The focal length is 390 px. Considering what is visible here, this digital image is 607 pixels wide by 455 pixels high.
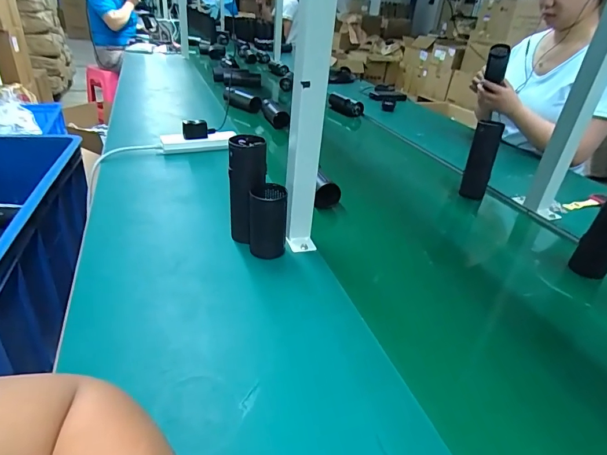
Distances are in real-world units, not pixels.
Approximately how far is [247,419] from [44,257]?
55.4 cm

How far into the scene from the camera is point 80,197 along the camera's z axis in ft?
3.086

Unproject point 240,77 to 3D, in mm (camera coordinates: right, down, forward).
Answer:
(-265, -628, 1619)

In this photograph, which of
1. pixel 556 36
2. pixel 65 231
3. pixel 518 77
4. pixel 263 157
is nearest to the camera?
pixel 263 157

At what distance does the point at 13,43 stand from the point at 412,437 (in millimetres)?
2603

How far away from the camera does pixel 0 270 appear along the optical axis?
539 mm

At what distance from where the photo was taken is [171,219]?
0.661 metres

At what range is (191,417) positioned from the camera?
0.363m

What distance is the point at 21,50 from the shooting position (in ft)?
6.944

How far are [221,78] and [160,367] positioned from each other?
4.867 feet

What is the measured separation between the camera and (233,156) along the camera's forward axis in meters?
0.555

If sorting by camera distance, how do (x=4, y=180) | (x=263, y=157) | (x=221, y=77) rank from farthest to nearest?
(x=221, y=77) → (x=4, y=180) → (x=263, y=157)

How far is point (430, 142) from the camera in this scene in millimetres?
1249

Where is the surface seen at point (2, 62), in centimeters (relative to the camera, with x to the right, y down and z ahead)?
(-155.3, -85.3, 200.0)

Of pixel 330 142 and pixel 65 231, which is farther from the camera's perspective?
pixel 330 142

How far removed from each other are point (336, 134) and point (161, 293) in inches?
42.17

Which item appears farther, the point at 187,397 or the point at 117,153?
the point at 117,153

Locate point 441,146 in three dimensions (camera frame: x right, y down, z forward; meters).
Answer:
(0.438, -0.256, 1.229)

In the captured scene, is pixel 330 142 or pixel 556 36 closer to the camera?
pixel 556 36

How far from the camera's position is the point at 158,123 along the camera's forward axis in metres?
1.158

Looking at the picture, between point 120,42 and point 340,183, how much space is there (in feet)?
6.276

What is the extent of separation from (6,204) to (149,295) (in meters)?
0.675

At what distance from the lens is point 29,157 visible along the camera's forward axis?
2.980 ft
